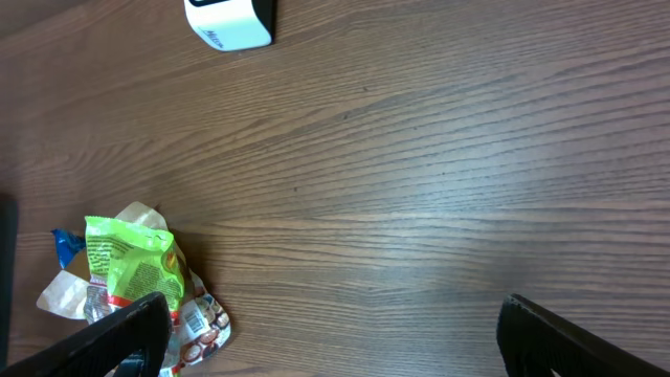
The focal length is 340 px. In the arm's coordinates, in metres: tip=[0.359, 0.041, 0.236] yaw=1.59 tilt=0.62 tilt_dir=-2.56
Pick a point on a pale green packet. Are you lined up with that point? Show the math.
Pale green packet: pixel (133, 262)
Where the gripper would land if lowered straight down: (424, 245)
Offset right in the picture ≈ -0.288 m
Offset up in the picture ≈ -0.022 m
Picture right, in the arm's axes = (cos(yaw), sin(yaw)) = (cos(1.59), sin(1.59)) = (-0.019, 1.000)
Picture up, in the arm's axes = (-sin(yaw), cos(yaw)) = (-1.000, -0.019)
Move = offset right × picture right + offset up × picture up = -0.288 × (-0.019, 1.000) + (-0.022) × (-1.000, -0.019) = (0.027, -0.288) m
Target = tip + move = (0.359, 0.041) + (0.027, -0.288) = (0.386, -0.247) m
Length of the move = √(0.027² + (-0.288)²) = 0.289 m
Lined up (within 0.02 m)? 0.289 ≥ 0.02, so no
